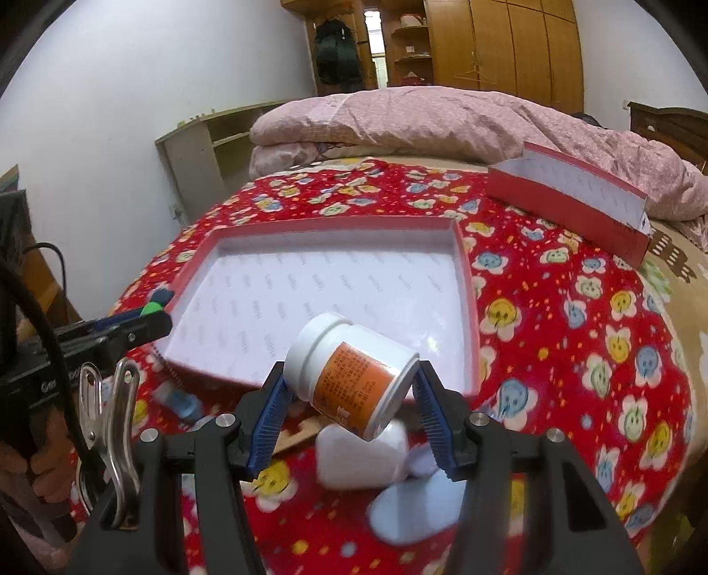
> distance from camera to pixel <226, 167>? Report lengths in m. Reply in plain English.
Relative to the camera, pixel <226, 167> sits at a depth of 1.241 metres.
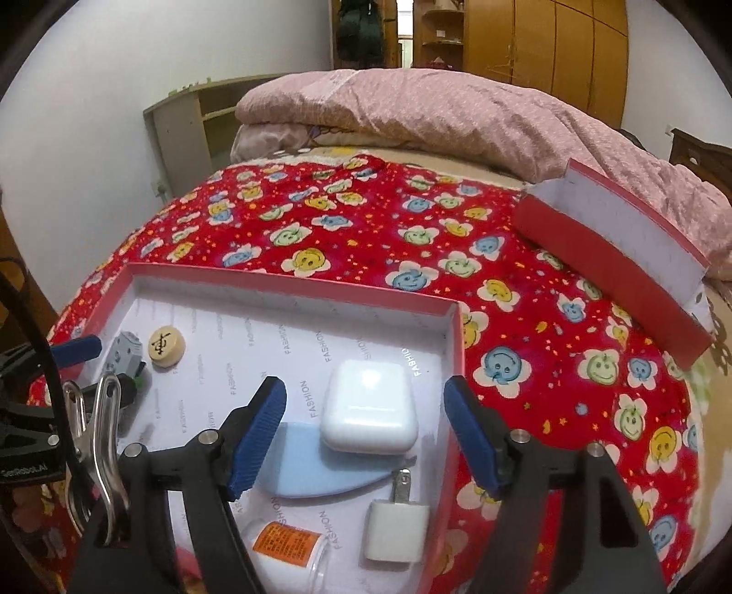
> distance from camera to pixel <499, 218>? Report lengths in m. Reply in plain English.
Relative to the camera, pixel <499, 218> sits at a depth of 0.295 metres.
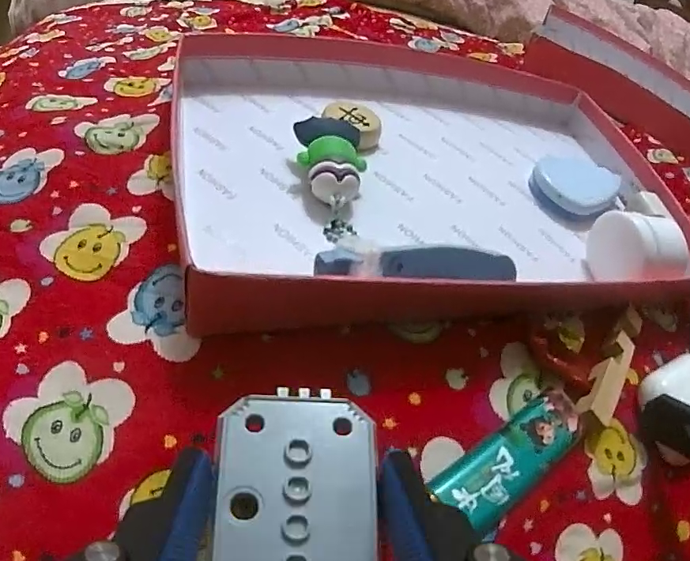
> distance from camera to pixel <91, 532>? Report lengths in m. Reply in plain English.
Relative to the camera, pixel <91, 532> sits at a depth of 0.103 metres.
